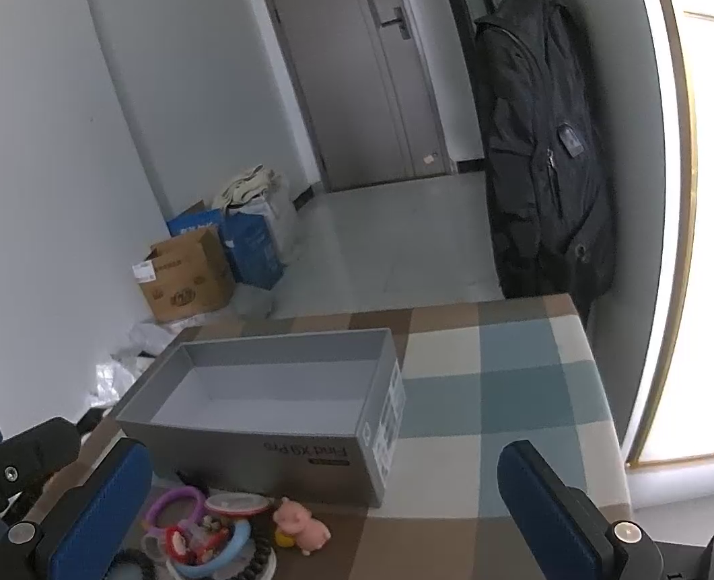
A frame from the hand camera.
Which is closer to the camera if you compare the spot at (x=398, y=5) and the spot at (x=68, y=363)?
A: the spot at (x=398, y=5)
B: the spot at (x=68, y=363)
-> B
Roughly how far is the spot at (x=566, y=410) from the spot at (x=68, y=363) in the actual scene?
A: 215.1 centimeters
B: 388.2 centimeters
C: 119.2 centimeters
-> C
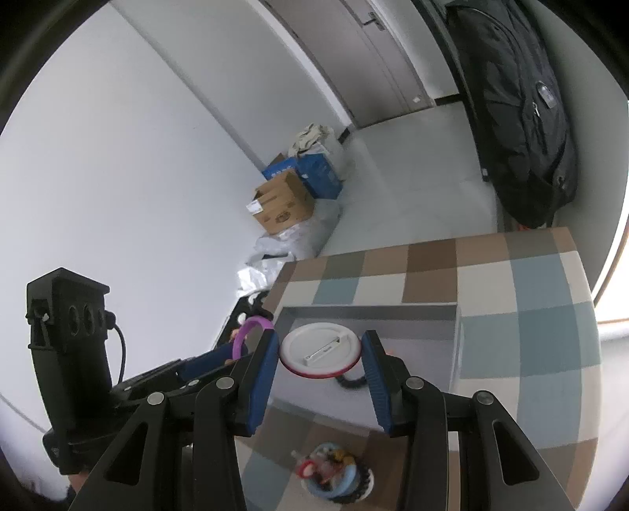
Which is closer to the camera if you compare the spot at (x=350, y=328) and the spot at (x=229, y=316)?
A: the spot at (x=229, y=316)
B: the spot at (x=350, y=328)
-> B
Roughly how far is the spot at (x=272, y=364) from the spot at (x=284, y=188) in the actual scene?
A: 106.4 centimeters
B: 180.9 centimeters
C: 62.6 centimeters
D: 307.6 centimeters
-> A
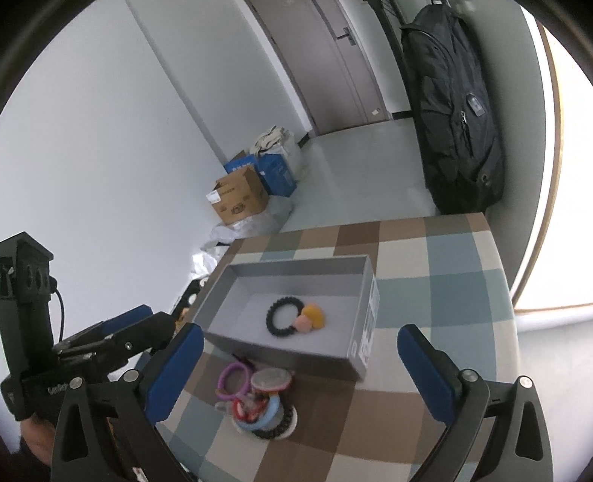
Which is closer to the camera if you compare the spot at (x=346, y=274) and the spot at (x=172, y=102)?
A: the spot at (x=346, y=274)
B: the spot at (x=172, y=102)
-> A
Roughly how far is the spot at (x=380, y=160) from the spot at (x=197, y=152) in the actual scene?
A: 114.5 centimeters
B: 180.9 centimeters
-> A
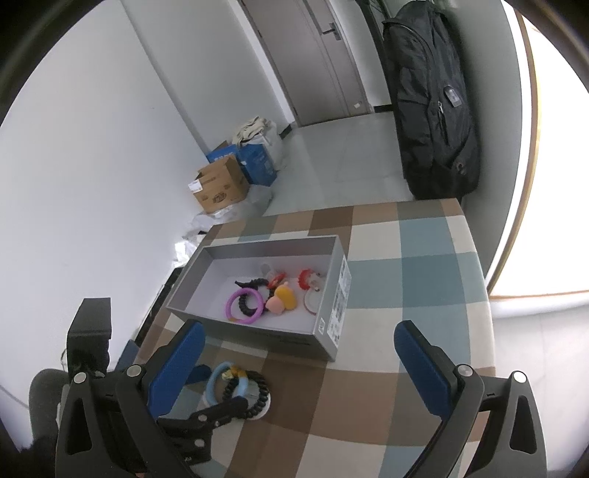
Which is closer to the camera if you compare the spot at (x=153, y=201) and the spot at (x=441, y=166)?
A: the spot at (x=153, y=201)
B: the spot at (x=441, y=166)
-> B
Roughly how far is the spot at (x=153, y=201) from the spot at (x=441, y=166) in the actual scene?
A: 117.7 centimeters
B: 224.3 centimeters
C: 61.8 centimeters
D: 427.2 centimeters
-> A
